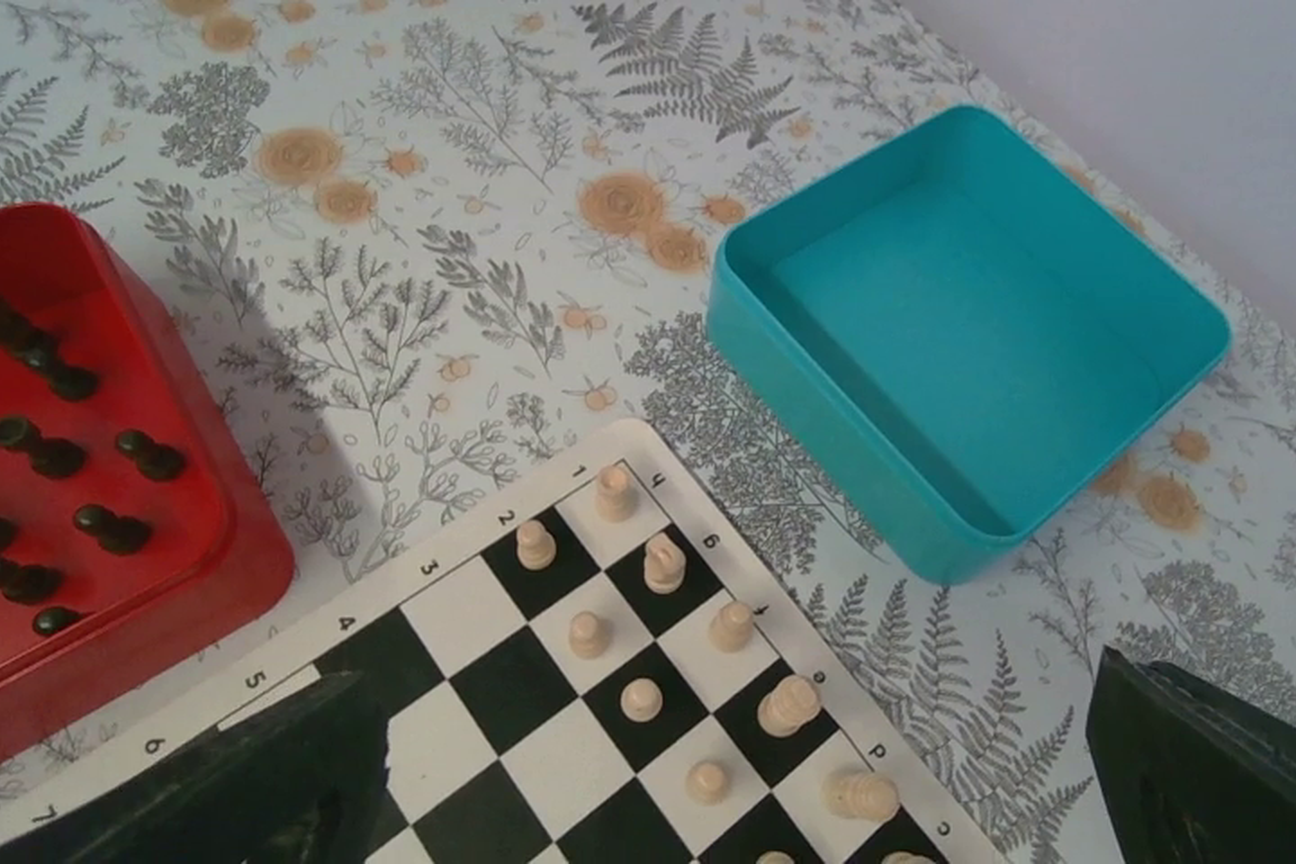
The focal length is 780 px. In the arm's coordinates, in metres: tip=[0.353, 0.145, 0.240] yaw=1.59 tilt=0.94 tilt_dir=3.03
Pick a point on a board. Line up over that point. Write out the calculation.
Board: pixel (535, 778)
Going straight down, the gripper lands at: (659, 803)
Error right in the picture ~ -0.048 m
Error up in the picture ~ 0.008 m
Picture right, in the arm's axes = (cos(yaw), sin(yaw)) = (cos(1.59), sin(1.59)) = (-0.019, 1.000)
Picture up, in the arm's axes = (-sin(yaw), cos(yaw)) = (-1.000, -0.019)
Move = error right * picture right + error up * picture up = -0.048 * (-0.019, 1.000) + 0.008 * (-1.000, -0.019) = (-0.007, -0.048) m
New position = tip + move = (0.353, 0.145) + (-0.007, -0.048) = (0.346, 0.097) m
Distance to move = sqrt((-0.007)**2 + (-0.048)**2) = 0.049 m
Lined up before the move (within 0.02 m)? 0.049 >= 0.02, so no
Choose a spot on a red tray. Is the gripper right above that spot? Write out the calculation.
Red tray: pixel (164, 598)
Going straight down, the gripper lands at: (659, 803)
Error right in the picture ~ -0.172 m
Error up in the picture ~ 0.057 m
Picture right, in the arm's axes = (cos(yaw), sin(yaw)) = (cos(1.59), sin(1.59)) = (-0.019, 1.000)
Picture up, in the arm's axes = (-sin(yaw), cos(yaw)) = (-1.000, -0.019)
Move = error right * picture right + error up * picture up = -0.172 * (-0.019, 1.000) + 0.057 * (-1.000, -0.019) = (-0.054, -0.173) m
New position = tip + move = (0.353, 0.145) + (-0.054, -0.173) = (0.299, -0.028) m
Distance to move = sqrt((-0.054)**2 + (-0.173)**2) = 0.181 m
Lined up (within 0.02 m)? 0.181 >= 0.02, so no
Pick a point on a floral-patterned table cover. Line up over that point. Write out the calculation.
Floral-patterned table cover: pixel (418, 189)
Going straight down, the gripper lands at: (659, 803)
Error right in the picture ~ -0.143 m
Error up in the picture ~ 0.291 m
Picture right, in the arm's axes = (cos(yaw), sin(yaw)) = (cos(1.59), sin(1.59)) = (-0.019, 1.000)
Picture up, in the arm's axes = (-sin(yaw), cos(yaw)) = (-1.000, -0.019)
Move = error right * picture right + error up * picture up = -0.143 * (-0.019, 1.000) + 0.291 * (-1.000, -0.019) = (-0.288, -0.149) m
New position = tip + move = (0.353, 0.145) + (-0.288, -0.149) = (0.065, -0.004) m
Distance to move = sqrt((-0.288)**2 + (-0.149)**2) = 0.324 m
Lined up before the move (within 0.02 m)? 0.324 >= 0.02, so no
